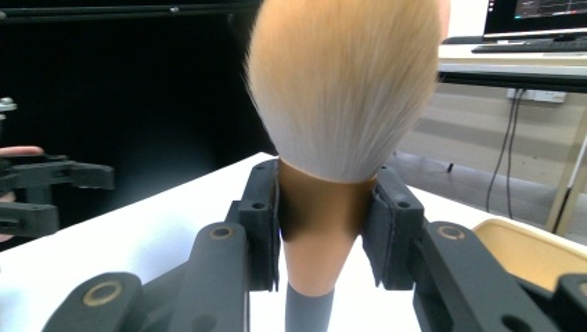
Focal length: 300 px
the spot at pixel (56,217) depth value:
225 mm
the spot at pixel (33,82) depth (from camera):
933 mm
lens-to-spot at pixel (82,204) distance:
1104 mm
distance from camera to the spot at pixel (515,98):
1159 mm
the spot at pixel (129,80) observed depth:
1129 mm
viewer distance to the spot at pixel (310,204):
84 mm
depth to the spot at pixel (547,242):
207 mm
